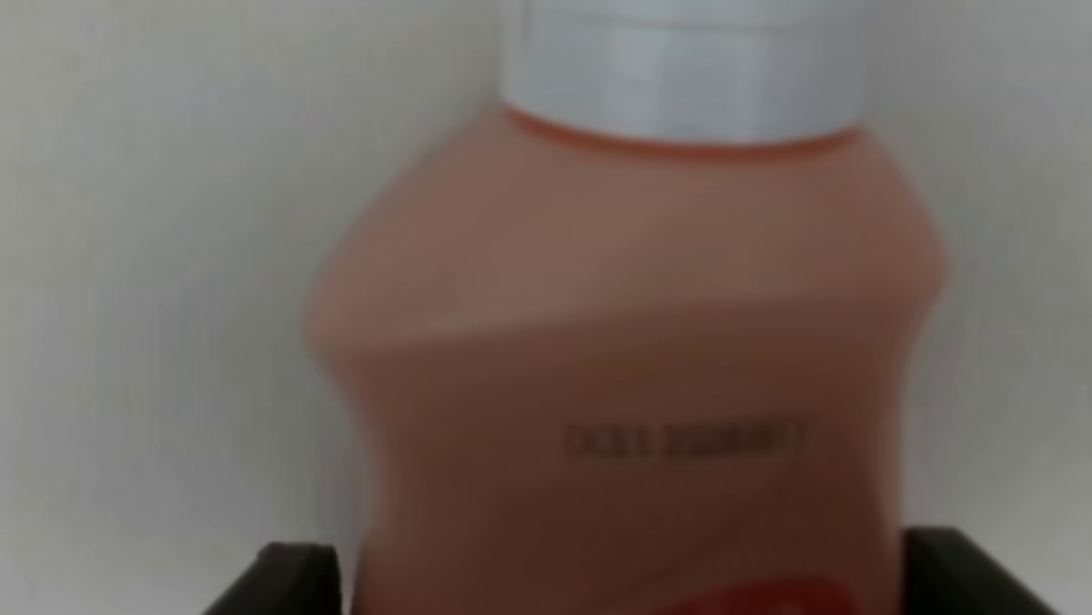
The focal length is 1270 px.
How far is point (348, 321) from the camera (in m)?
0.114
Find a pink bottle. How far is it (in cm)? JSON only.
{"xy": [613, 338], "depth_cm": 9.8}
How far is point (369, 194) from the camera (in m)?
0.118
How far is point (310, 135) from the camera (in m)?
0.115
